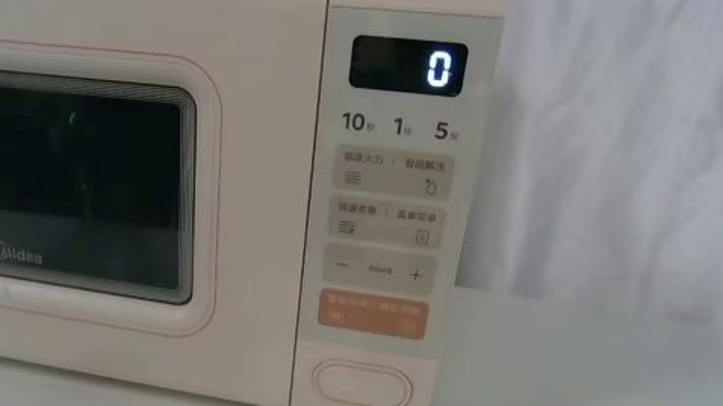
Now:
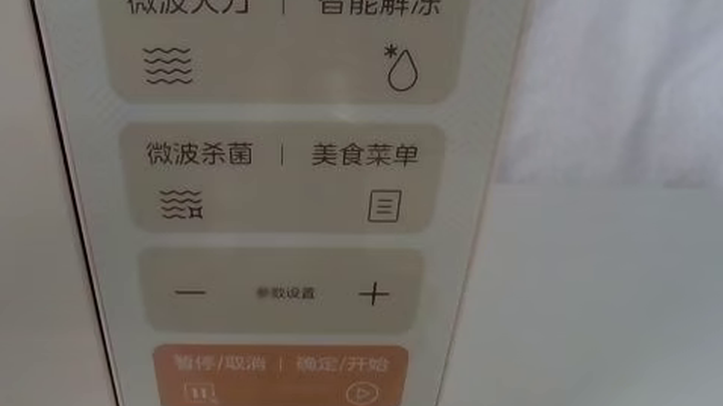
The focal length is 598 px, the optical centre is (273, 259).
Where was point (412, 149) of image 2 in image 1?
[434, 216]
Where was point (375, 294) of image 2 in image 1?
[416, 275]
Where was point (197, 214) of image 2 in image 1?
[351, 231]
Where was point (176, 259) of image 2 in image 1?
[339, 249]
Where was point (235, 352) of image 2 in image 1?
[355, 296]
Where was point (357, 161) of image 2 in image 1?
[413, 218]
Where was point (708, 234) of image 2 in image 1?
[675, 343]
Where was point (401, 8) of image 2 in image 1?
[431, 168]
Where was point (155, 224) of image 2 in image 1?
[335, 233]
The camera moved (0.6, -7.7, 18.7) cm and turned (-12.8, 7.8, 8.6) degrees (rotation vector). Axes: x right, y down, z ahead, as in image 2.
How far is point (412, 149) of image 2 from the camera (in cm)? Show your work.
In image 1: (434, 216)
Lens distortion: small
Without the rotation = (434, 216) rotated by (12.8, -7.8, -8.6) degrees = (336, 62)
Disparity in y = 62 - 149 = -87 px
Pixels from centre = 62 - 259 = -197 px
Depth = (focal length × move down - pixels from centre × move ahead) / disparity = (598 × (-7.7) - (-197) × 18.7) / (-87) = (-4604.6 - (-3683.9)) / (-87) = -920.7 / (-87) = 10.6 cm
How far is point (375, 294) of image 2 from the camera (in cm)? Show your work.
In image 1: (416, 275)
Lens distortion: small
Without the rotation = (416, 275) rotated by (12.8, -7.8, -8.6) degrees = (325, 126)
Disparity in y = 126 - 294 = -168 px
Pixels from centre = 126 - 259 = -133 px
Depth = (focal length × move down - pixels from centre × move ahead) / disparity = (598 × (-7.7) - (-133) × 18.7) / (-168) = (-4604.6 - (-2487.1)) / (-168) = -2117.5 / (-168) = 12.6 cm
